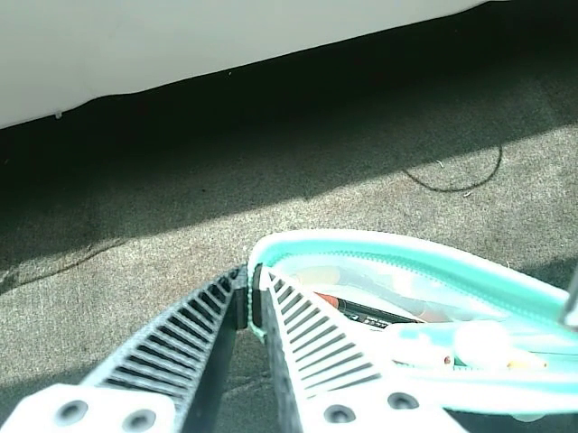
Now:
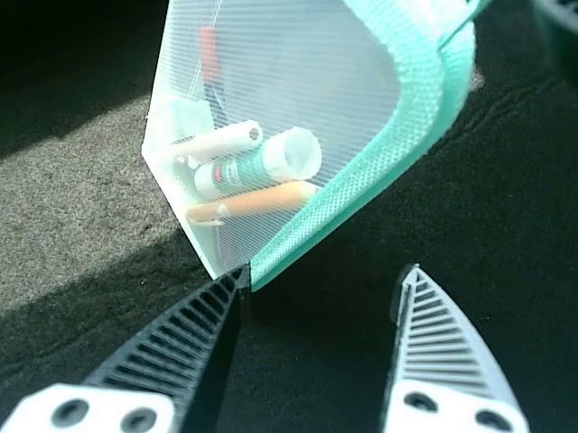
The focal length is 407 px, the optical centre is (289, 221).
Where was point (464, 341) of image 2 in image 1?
on the gripper
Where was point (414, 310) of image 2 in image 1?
on the gripper
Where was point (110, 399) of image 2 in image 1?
on the gripper
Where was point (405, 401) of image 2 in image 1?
on the gripper
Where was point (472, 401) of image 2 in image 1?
on the gripper
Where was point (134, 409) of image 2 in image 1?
on the gripper
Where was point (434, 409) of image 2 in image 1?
on the gripper
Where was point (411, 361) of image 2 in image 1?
on the gripper
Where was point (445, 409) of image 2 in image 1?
on the gripper
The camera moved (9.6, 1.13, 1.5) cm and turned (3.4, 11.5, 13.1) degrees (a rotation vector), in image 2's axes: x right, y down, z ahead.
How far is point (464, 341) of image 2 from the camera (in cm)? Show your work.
In image 1: it moves with the camera, so can't triangulate
Estimated depth ≈ 9.3 cm
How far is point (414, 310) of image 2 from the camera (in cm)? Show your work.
In image 1: it moves with the camera, so can't triangulate
Estimated depth ≈ 10.5 cm
